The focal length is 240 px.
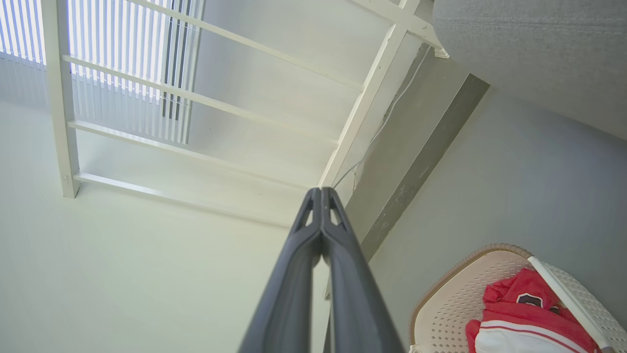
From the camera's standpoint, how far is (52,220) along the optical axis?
0.737 meters

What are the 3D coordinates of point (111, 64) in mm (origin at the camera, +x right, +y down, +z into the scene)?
(-640, -356, 733)

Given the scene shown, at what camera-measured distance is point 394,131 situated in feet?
2.653

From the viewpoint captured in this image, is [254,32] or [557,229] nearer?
[557,229]

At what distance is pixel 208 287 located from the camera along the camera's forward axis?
0.845m

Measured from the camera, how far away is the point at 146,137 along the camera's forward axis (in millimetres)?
919

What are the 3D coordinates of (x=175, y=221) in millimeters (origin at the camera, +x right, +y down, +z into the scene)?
(-497, 166, 858)

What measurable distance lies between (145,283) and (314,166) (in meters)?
0.748

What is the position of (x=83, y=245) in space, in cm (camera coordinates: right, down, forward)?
(-74.5, 22.6, 74.5)

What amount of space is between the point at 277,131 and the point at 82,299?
0.843 metres

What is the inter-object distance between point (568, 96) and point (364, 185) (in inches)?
28.39

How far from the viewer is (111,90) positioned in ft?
2.726

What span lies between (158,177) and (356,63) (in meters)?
0.841

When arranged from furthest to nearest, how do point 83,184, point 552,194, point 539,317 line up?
1. point 83,184
2. point 552,194
3. point 539,317

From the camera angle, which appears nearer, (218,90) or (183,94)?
(183,94)

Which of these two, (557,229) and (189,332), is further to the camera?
(189,332)

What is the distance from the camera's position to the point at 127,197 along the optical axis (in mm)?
830

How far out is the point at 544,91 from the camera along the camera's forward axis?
0.225 m

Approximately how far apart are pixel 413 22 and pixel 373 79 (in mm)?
165

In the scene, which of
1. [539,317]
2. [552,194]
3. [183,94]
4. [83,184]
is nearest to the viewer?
[539,317]

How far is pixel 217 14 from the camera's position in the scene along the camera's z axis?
2.508ft

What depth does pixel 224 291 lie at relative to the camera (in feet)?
2.816

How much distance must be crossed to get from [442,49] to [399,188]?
40.1cm
